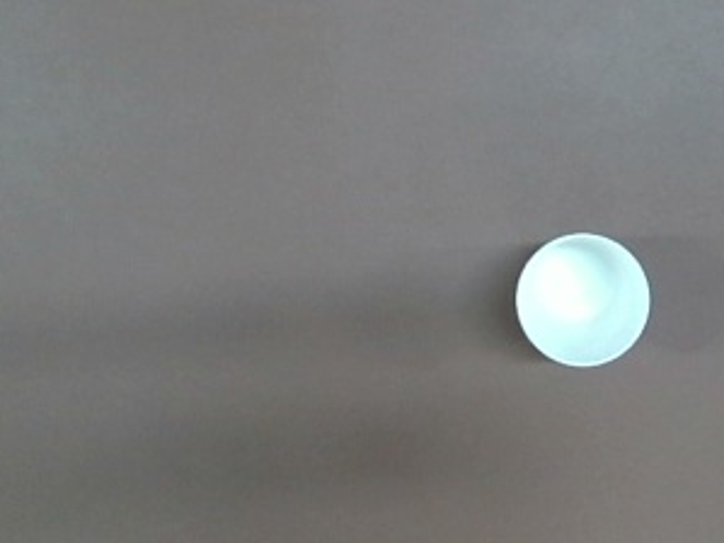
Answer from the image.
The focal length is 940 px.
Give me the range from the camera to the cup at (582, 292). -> 60.2 cm
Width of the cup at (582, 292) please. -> 7.9 cm
